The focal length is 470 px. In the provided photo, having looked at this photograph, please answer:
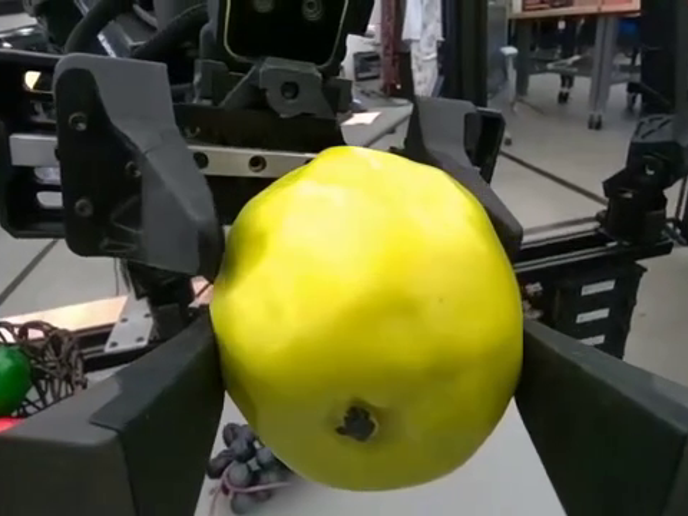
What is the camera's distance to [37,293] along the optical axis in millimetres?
2686

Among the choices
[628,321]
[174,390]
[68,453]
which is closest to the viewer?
[68,453]

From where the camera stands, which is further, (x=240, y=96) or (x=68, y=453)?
(x=240, y=96)

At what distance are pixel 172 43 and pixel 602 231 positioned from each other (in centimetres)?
62.6

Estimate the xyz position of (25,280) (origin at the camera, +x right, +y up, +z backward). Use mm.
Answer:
(-2064, -143, -2877)

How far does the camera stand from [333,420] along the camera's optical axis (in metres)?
0.084

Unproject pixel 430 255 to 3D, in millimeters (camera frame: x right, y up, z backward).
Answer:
(15, 0, -83)

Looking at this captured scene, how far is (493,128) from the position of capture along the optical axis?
0.190 meters

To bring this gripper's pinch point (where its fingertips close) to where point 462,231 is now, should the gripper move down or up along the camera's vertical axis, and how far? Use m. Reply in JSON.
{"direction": "up", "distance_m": 0.025}

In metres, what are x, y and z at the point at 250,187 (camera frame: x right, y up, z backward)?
(-0.033, 0.025, -0.164)

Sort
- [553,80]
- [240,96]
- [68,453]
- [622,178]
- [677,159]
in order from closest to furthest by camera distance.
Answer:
[68,453]
[240,96]
[677,159]
[622,178]
[553,80]

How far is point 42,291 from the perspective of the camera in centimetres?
270.1

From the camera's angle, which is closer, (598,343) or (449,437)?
(449,437)

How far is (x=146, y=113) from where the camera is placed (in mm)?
117

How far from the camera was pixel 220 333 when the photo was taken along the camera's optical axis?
9.3cm

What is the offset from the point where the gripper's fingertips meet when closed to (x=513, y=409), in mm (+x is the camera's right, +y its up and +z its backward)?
(143, -111, -299)

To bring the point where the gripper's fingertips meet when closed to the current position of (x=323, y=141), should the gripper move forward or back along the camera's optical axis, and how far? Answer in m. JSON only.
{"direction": "forward", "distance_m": 0.060}

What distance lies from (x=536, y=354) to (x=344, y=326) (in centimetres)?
4.0

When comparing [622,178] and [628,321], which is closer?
[622,178]

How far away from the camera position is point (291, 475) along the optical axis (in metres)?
0.358

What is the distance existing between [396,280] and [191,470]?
51 mm

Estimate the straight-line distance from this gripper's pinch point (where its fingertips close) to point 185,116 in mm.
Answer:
96

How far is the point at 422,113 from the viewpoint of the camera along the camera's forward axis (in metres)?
0.158

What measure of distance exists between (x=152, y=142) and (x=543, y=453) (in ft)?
0.350

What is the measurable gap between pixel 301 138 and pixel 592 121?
4.864 metres

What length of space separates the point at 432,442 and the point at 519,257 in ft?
1.938

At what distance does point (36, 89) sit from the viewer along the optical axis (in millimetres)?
130
